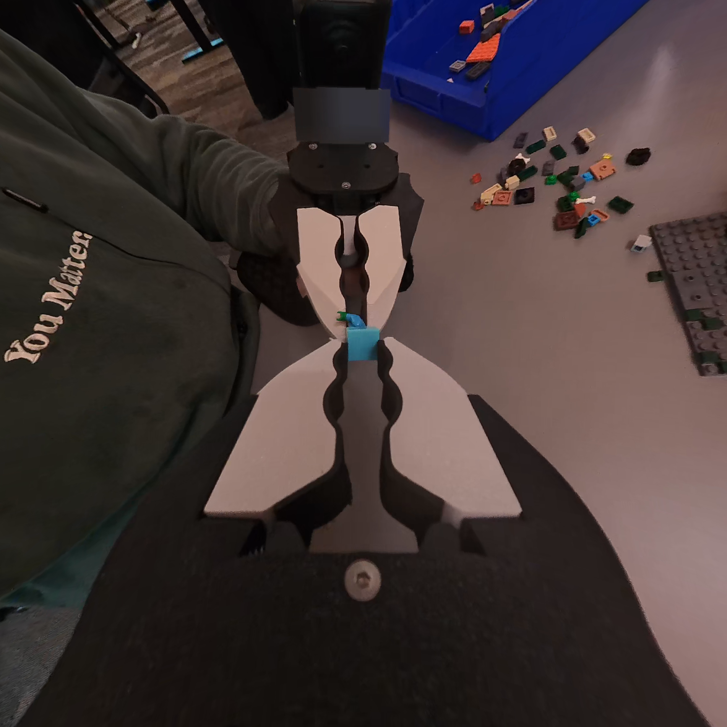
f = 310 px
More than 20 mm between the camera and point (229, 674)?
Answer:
yes
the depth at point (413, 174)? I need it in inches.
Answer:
14.3 in
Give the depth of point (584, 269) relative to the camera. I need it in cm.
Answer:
26.0 cm
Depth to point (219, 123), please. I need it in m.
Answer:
2.113 m
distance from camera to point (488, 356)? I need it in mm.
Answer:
264 mm
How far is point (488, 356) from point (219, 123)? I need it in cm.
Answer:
270.6 cm
